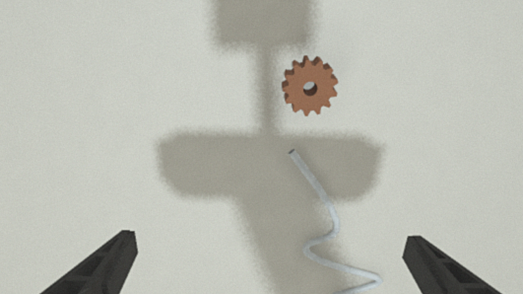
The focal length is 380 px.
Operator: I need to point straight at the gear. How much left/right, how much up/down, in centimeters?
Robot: right by 3.6 centimeters, up by 2.3 centimeters
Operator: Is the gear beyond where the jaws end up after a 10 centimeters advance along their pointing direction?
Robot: yep
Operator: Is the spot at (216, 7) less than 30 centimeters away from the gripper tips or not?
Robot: yep
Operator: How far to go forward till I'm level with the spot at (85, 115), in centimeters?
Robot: 18.4 centimeters
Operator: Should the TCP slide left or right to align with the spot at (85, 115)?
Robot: left
